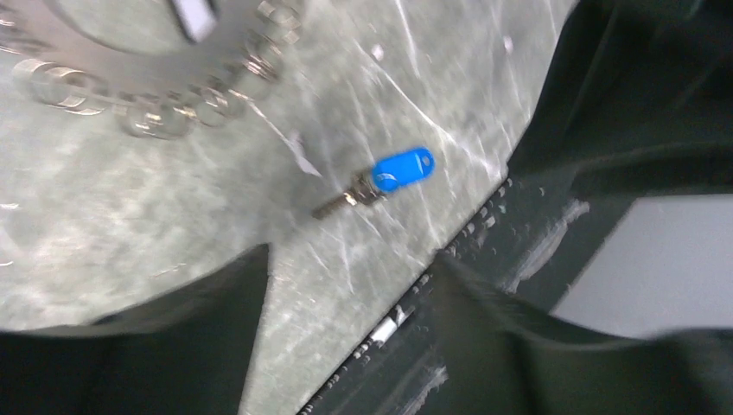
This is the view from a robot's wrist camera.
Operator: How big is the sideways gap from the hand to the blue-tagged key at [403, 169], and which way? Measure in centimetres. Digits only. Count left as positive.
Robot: -3.1
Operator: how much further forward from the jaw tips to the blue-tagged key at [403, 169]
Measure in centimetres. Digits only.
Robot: 10.3
